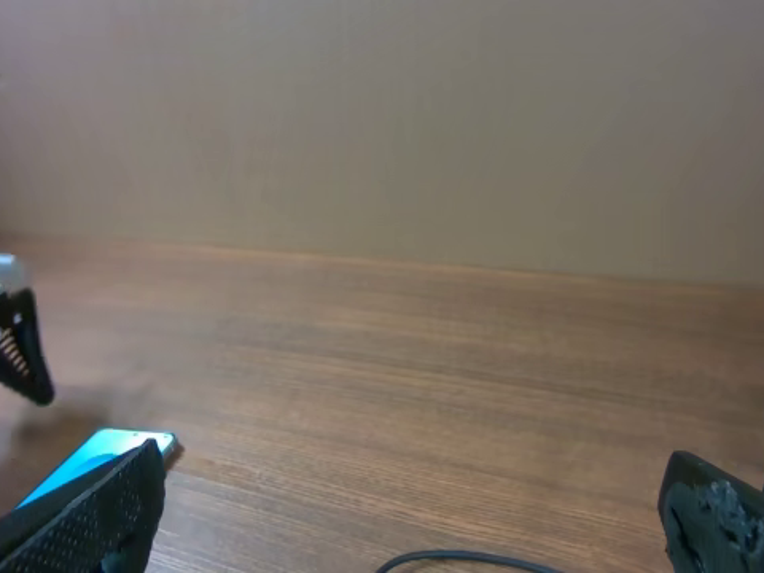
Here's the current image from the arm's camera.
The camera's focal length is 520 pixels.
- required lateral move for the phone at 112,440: left
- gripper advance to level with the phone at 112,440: 21.8 centimeters
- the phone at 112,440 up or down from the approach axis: down
